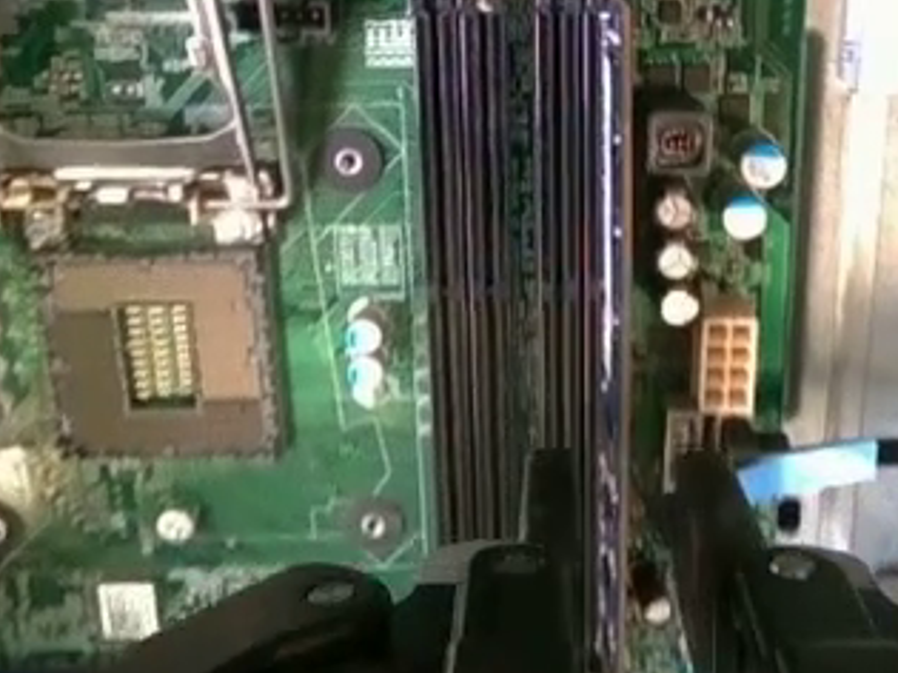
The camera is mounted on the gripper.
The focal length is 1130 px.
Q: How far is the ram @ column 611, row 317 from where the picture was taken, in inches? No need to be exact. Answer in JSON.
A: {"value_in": 7}
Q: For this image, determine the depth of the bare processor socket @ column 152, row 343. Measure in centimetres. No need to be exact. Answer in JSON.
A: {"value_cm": 21}
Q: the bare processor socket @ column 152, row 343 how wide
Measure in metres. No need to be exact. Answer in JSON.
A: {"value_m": 0.04}
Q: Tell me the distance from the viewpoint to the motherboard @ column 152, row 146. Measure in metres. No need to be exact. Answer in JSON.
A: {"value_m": 0.19}
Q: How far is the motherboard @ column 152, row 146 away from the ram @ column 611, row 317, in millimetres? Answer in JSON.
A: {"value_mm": 83}
